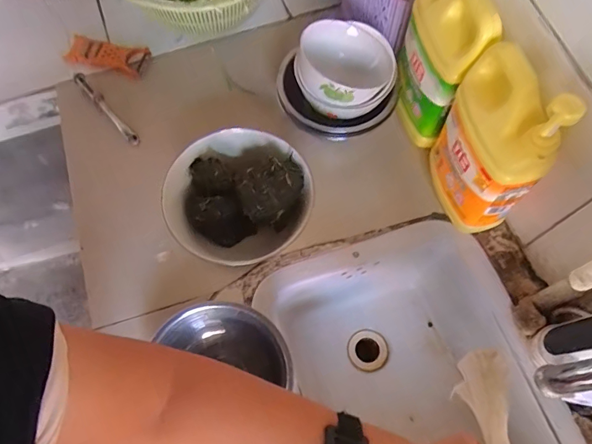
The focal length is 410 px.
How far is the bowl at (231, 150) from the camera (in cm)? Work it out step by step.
Edges: (161, 197), (313, 197)
Physical size ≈ 21.0 cm
Size in the image = 313 - 161 = 152 px
Depth = focal length * physical size / size in the image = 410 * 21.0 / 152 = 56.6 cm
